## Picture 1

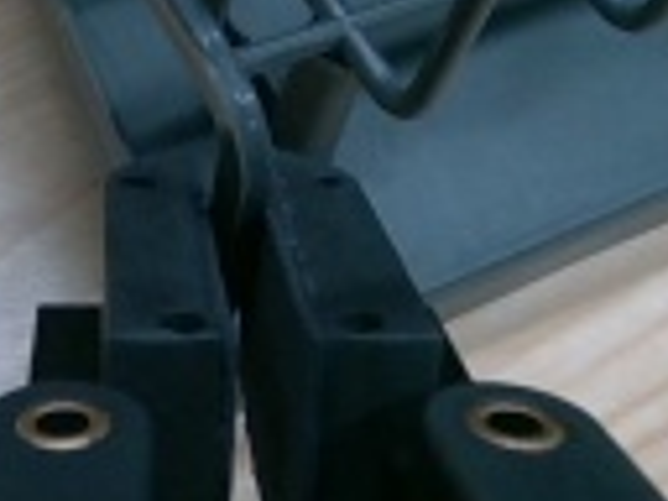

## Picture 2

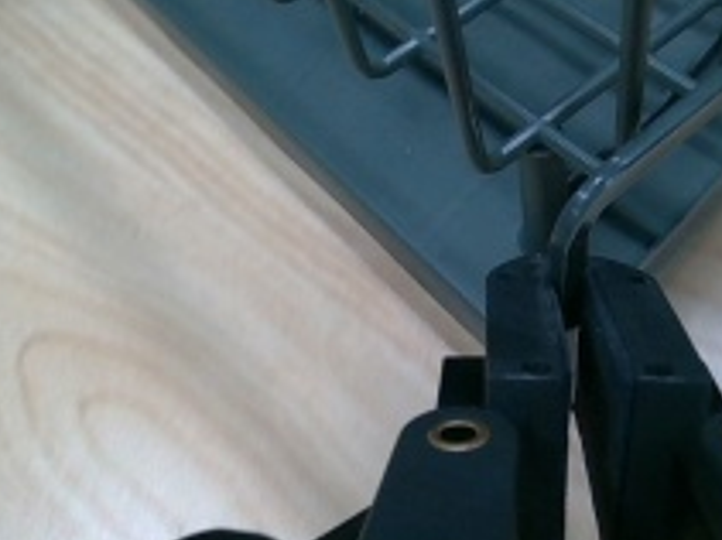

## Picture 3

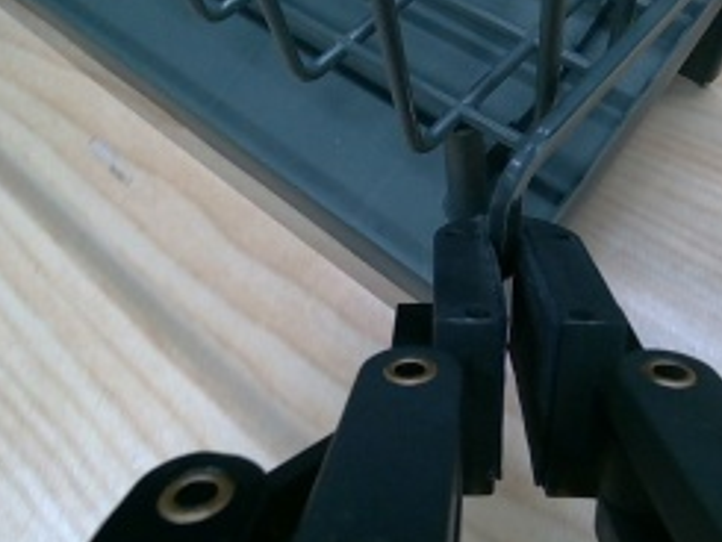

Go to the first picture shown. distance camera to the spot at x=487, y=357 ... 14.6 cm
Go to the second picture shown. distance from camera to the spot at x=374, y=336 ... 14.7 cm
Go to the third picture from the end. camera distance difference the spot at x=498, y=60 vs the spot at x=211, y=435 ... 7.2 cm
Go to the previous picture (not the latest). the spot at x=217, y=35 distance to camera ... 17.8 cm
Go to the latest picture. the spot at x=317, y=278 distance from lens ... 14.9 cm
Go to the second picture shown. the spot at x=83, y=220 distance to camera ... 18.3 cm
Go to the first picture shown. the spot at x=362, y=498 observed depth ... 7.9 cm
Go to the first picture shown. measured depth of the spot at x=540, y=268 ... 14.6 cm
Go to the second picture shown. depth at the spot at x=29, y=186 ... 19.3 cm
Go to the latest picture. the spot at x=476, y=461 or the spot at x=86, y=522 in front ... the spot at x=476, y=461
